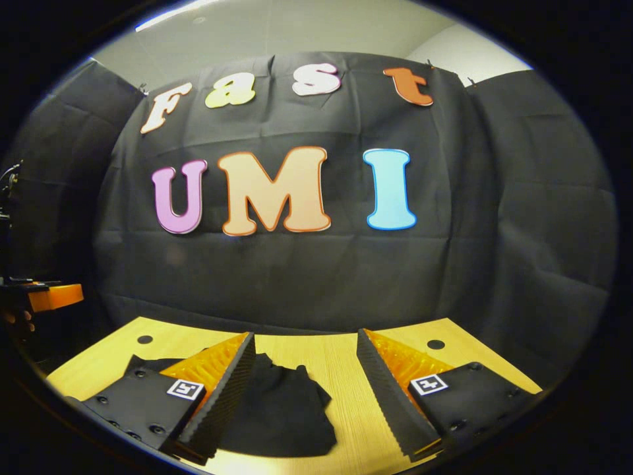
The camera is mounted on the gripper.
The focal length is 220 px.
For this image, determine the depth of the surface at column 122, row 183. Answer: That's 697 mm.
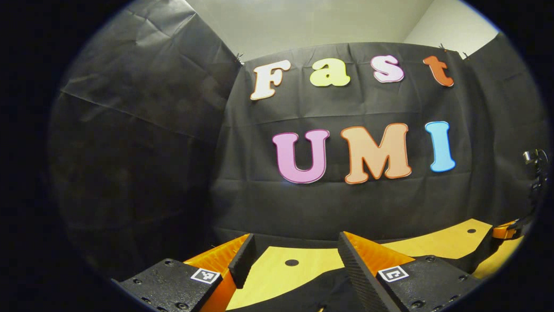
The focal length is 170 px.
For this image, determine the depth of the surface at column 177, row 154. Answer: That's 635 mm.
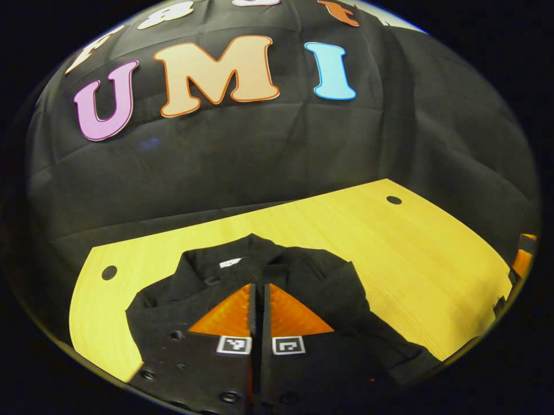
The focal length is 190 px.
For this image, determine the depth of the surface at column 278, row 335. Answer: That's 74 mm.
